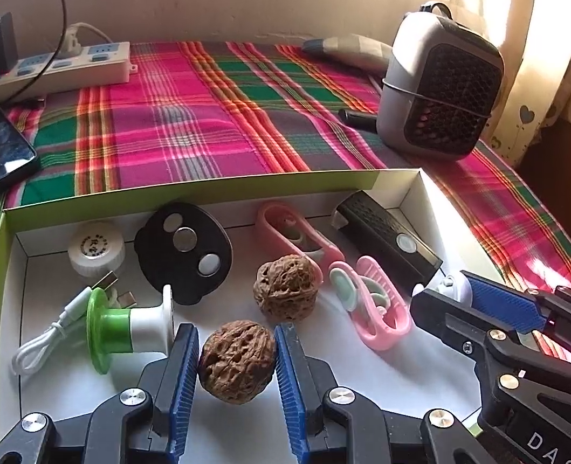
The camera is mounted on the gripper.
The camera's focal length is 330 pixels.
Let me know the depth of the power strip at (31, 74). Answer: 228mm
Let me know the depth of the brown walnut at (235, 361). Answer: 101mm
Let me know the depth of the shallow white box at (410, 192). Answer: 216mm
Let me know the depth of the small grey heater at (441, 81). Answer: 236mm
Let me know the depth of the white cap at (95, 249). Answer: 128mm
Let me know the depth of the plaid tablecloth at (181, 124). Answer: 238mm
